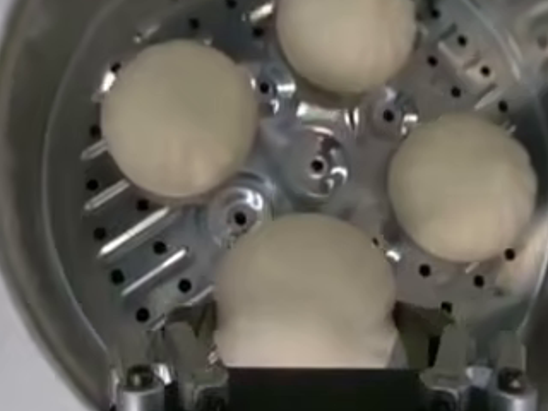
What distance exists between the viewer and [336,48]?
273 millimetres

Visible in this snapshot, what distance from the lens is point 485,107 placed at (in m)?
0.309

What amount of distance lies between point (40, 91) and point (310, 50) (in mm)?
129

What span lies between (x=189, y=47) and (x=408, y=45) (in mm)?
111

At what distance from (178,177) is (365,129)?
0.110 meters

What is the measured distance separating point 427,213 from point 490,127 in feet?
0.175

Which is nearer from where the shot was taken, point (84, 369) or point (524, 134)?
point (84, 369)

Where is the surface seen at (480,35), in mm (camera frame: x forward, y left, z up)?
(313, -117, 97)

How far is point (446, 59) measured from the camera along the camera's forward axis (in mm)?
314

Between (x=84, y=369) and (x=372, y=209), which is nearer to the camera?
(x=84, y=369)

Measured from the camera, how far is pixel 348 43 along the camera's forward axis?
0.271m

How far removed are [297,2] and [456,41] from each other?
0.102 metres

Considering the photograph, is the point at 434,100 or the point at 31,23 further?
the point at 434,100

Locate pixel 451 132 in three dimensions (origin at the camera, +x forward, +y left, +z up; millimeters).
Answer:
(273, -87, 36)

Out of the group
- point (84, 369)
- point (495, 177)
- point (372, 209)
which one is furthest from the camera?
point (372, 209)

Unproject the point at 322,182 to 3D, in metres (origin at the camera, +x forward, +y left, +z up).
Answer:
(0.295, -0.026, 0.012)

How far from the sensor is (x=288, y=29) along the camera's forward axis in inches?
10.99

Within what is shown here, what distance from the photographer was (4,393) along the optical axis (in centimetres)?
39.7

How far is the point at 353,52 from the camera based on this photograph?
0.272m

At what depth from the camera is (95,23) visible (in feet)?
0.919

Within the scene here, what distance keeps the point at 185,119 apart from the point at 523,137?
18.5 cm

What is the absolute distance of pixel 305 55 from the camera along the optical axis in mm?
281

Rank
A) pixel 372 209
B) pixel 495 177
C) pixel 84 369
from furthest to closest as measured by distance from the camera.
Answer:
pixel 372 209 > pixel 495 177 > pixel 84 369
